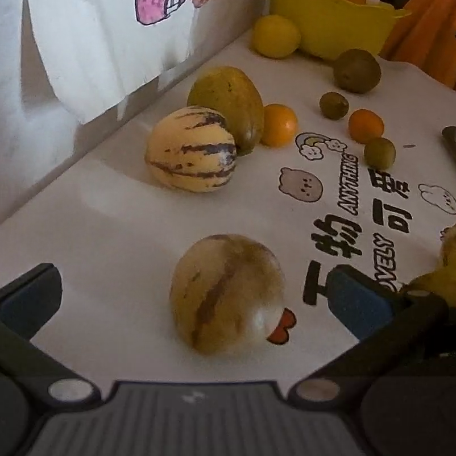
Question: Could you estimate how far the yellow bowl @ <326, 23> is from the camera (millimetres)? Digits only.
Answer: 495

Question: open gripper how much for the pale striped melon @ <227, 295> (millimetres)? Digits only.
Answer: 45

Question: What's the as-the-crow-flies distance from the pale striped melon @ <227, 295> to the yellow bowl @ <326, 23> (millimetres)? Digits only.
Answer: 443

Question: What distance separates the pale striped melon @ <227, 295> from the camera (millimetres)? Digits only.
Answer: 148

